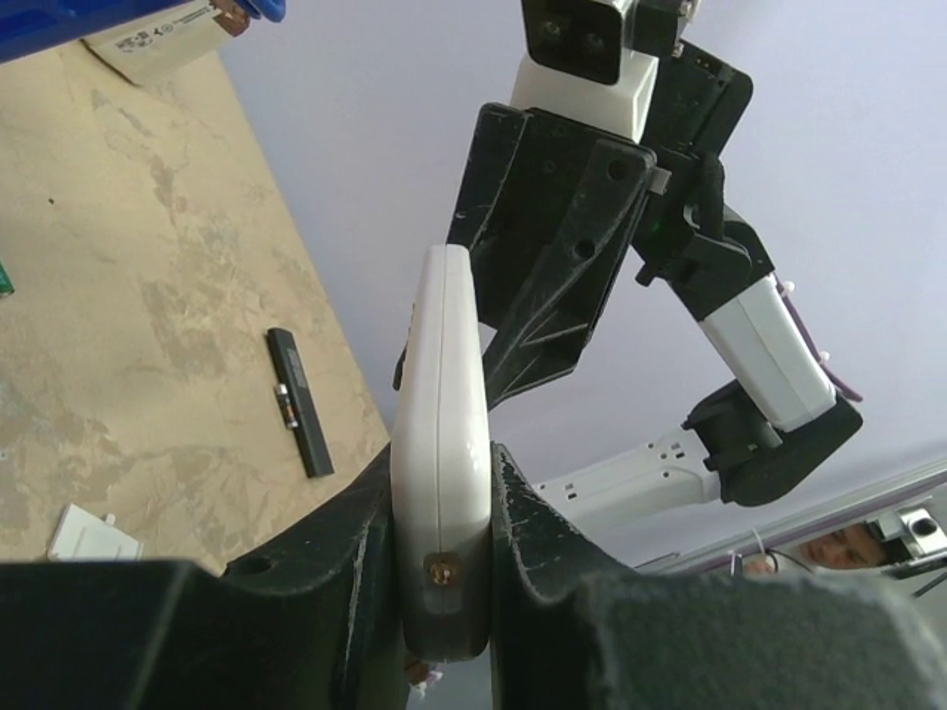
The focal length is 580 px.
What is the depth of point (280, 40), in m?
0.786
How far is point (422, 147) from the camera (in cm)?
79.2
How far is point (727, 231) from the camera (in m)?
0.339
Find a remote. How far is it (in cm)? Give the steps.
Position in the image: (441, 401)
Endpoints: (391, 453), (490, 453)
Size in the image = 490 - 391 = 99 px
Physical size ≈ 1.6 cm
Distance from the camera = focal length × physical size / size in the image = 580 × 1.6 / 99 = 9.4 cm
